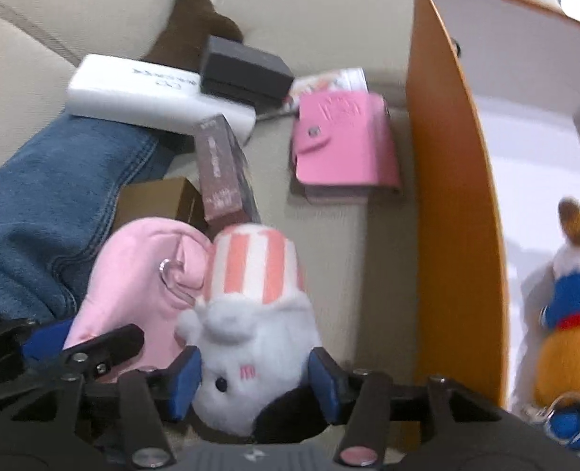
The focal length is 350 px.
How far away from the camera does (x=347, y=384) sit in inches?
3.87

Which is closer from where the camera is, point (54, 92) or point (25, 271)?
point (25, 271)

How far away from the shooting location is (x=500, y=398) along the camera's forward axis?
7.5 cm

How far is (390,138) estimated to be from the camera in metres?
0.261

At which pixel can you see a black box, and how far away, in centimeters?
(243, 71), 26.9 centimeters

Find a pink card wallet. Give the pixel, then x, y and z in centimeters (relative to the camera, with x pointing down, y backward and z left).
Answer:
(343, 146), at (-6.5, -25.6, -4.0)

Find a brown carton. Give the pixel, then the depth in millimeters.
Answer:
(222,175), 214 millimeters

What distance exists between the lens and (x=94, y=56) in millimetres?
245

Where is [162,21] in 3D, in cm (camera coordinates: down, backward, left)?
(-32.0, -42.9, 17.6)

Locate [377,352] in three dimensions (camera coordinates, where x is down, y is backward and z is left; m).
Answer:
(0.069, -0.203, -0.054)

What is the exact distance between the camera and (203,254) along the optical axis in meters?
0.203

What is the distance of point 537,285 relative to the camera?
0.660 ft

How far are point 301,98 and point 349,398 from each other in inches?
10.07

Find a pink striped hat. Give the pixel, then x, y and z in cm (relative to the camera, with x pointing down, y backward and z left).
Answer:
[254,266], at (1.3, -15.1, 1.5)

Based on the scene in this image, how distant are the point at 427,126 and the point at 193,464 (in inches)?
8.87

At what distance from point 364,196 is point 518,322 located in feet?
0.459

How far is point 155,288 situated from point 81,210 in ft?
0.285

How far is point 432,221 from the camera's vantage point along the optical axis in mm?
194

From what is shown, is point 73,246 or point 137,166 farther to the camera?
point 137,166

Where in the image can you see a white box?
(149, 94)

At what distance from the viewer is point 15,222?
0.175 metres

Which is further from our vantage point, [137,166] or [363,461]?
[137,166]

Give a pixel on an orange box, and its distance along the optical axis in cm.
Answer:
[452, 189], 15.9 cm
